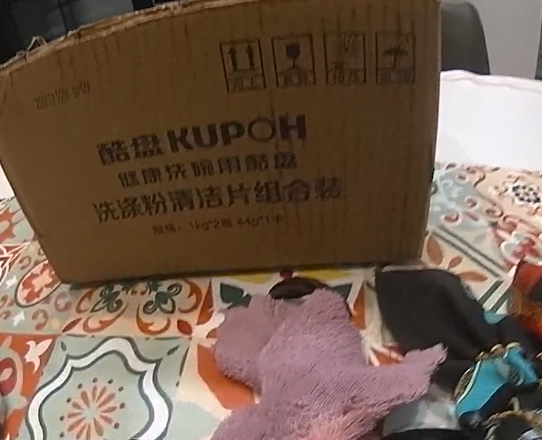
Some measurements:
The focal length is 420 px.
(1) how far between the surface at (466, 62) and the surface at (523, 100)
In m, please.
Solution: My estimate is 0.147m.
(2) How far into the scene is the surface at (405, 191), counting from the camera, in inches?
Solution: It's about 8.2in away.
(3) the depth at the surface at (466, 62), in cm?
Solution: 59.5cm or so.
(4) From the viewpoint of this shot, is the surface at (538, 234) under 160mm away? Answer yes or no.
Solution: no
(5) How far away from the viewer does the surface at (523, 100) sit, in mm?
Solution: Somewhere near 480mm.
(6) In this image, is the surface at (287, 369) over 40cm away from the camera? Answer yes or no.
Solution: no
